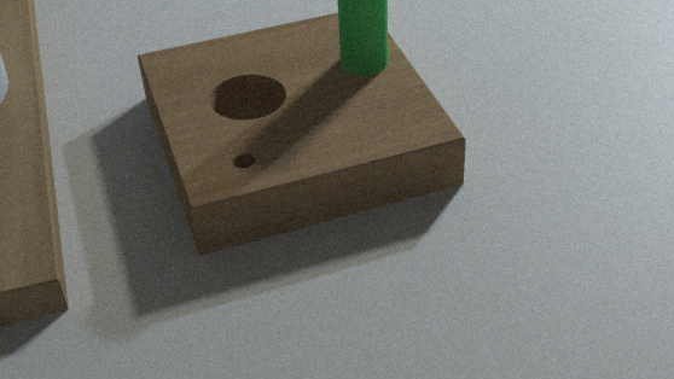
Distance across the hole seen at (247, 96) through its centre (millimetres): 20mm
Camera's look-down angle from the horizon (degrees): 42°
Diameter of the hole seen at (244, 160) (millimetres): 5mm
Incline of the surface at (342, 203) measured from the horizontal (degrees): 90°
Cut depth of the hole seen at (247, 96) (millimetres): 11mm
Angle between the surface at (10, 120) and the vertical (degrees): 90°
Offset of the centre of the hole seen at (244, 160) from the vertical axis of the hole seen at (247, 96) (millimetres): 26mm
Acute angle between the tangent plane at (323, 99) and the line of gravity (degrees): 90°
